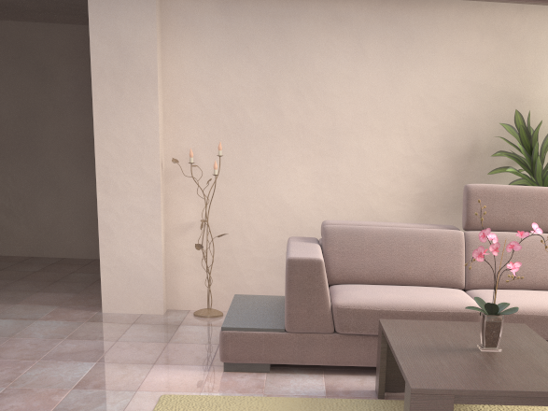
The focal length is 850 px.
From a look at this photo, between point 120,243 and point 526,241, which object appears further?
point 120,243

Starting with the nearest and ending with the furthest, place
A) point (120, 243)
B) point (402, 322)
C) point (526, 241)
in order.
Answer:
point (402, 322)
point (526, 241)
point (120, 243)

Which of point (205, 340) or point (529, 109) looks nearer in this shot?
point (205, 340)

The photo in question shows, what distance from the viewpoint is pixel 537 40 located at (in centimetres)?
572

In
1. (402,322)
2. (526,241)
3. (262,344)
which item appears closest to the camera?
(402,322)

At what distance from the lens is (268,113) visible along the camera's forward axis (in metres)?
5.80

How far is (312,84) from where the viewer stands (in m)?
5.78

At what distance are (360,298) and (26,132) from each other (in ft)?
16.1

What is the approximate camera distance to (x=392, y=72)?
5.76m

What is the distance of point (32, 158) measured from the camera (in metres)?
8.29

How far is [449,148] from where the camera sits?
227 inches

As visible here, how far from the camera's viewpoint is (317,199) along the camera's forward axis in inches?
229

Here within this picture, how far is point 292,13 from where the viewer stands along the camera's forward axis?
5755 mm

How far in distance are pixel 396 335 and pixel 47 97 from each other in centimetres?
549

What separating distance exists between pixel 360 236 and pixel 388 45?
152cm

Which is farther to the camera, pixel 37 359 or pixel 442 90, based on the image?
pixel 442 90

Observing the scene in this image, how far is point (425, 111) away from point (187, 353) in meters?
2.32

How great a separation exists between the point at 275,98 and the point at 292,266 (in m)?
1.86

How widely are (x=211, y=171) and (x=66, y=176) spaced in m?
2.87

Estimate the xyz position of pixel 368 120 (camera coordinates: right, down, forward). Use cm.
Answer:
(62, -54, 578)

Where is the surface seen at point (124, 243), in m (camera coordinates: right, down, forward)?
(-0.96, 0.26, 5.69)

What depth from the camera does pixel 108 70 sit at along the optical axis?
5.63 m

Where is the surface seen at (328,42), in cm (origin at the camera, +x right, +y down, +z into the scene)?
(36, -100, 576)
